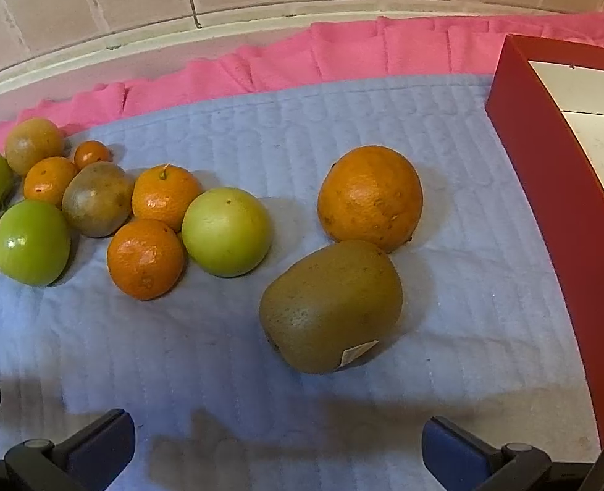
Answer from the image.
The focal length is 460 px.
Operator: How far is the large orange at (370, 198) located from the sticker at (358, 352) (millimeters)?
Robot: 71 mm
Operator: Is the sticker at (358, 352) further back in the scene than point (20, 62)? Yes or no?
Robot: no
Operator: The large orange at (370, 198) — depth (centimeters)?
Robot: 21.2 cm
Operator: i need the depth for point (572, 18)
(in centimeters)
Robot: 32.8 cm
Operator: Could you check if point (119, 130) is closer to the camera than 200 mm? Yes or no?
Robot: no
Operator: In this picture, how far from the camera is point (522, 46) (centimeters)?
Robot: 25.8 cm
